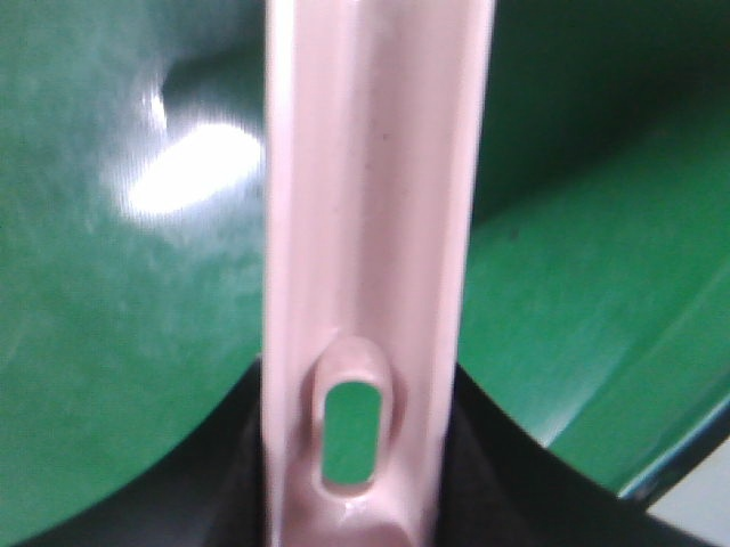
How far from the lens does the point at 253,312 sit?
18.1cm

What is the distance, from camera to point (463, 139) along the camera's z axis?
8.6 centimetres

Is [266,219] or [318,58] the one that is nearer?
[318,58]

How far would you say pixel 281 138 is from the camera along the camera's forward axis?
8.6cm

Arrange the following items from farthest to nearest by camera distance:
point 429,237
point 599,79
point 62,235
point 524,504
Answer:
point 62,235
point 599,79
point 429,237
point 524,504

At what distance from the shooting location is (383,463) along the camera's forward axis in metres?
0.084

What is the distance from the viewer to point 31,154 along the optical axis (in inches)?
6.05

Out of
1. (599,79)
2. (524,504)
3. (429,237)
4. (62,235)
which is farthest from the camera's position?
(62,235)

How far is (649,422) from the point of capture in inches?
8.13

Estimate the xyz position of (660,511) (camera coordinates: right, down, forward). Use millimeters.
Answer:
(114, 96, 208)

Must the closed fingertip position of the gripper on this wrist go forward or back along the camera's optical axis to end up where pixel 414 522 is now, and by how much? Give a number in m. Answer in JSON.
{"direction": "back", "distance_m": 0.029}

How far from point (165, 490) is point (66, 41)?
4.63 inches

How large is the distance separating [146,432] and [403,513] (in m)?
0.146

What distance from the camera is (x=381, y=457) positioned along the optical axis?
87 mm

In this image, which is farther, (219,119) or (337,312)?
(219,119)

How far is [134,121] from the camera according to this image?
0.491 ft

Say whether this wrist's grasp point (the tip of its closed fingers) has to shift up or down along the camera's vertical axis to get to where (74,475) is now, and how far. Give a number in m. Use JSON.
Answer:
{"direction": "down", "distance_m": 0.058}

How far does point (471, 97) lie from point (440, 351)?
1.59 inches

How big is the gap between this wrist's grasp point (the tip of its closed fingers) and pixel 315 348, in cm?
2.0

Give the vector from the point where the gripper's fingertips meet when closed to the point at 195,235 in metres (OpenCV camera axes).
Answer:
(-0.046, -0.035, 0.047)

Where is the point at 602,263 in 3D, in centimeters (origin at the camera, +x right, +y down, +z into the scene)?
(7.8, 0.4, 17.5)

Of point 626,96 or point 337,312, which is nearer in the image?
point 337,312

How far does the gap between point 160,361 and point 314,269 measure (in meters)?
0.110

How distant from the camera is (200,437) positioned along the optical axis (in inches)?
3.15

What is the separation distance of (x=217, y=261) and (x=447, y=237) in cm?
10.0

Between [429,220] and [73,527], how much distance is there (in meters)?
0.065

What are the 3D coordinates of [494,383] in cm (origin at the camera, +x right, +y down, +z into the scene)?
(5.0, 4.6, 19.7)
